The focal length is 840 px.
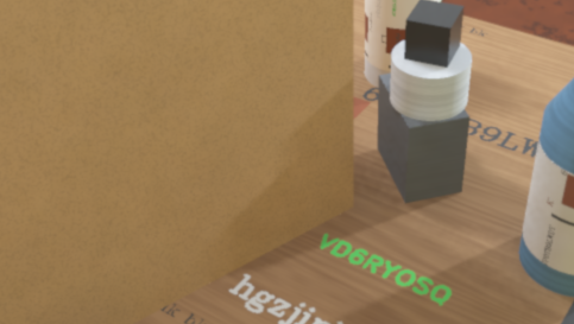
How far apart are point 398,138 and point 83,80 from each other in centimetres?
18.6

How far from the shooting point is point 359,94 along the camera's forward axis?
20.98 inches

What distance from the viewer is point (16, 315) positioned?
0.352 meters

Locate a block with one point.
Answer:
(433,32)

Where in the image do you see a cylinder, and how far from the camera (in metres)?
[429, 86], 0.409 metres

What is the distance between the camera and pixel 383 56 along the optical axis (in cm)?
52.0

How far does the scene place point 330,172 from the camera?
426mm

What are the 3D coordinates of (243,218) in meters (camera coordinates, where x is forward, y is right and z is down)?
(0.405, -0.021, 0.028)

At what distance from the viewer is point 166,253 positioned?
38.6 centimetres

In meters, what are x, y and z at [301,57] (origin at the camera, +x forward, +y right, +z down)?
(0.372, 0.006, -0.046)

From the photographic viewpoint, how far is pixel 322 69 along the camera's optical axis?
15.11 inches

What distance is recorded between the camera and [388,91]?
445 millimetres

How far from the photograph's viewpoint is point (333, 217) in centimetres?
44.6
